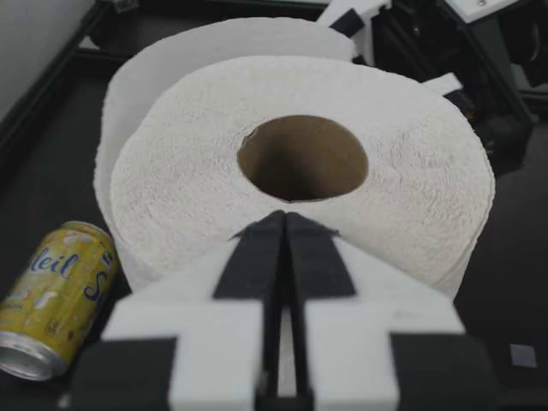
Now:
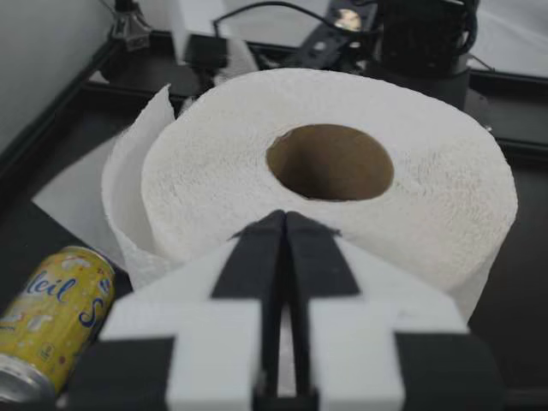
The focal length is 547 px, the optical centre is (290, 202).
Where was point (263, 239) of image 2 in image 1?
on the gripper
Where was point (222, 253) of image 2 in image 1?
on the gripper
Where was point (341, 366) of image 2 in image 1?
on the gripper
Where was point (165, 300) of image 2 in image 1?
on the gripper
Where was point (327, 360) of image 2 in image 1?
on the gripper
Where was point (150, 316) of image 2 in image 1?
on the gripper
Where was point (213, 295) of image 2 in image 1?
on the gripper
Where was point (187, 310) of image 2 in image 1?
on the gripper
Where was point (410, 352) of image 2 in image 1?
on the gripper
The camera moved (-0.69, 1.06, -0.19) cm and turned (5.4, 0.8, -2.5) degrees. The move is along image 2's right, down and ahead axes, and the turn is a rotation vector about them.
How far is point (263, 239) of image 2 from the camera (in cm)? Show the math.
In image 1: it moves with the camera, so can't triangulate
Estimated depth ≈ 9.6 cm
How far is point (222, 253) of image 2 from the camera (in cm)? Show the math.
In image 1: it moves with the camera, so can't triangulate
Estimated depth ≈ 8.9 cm
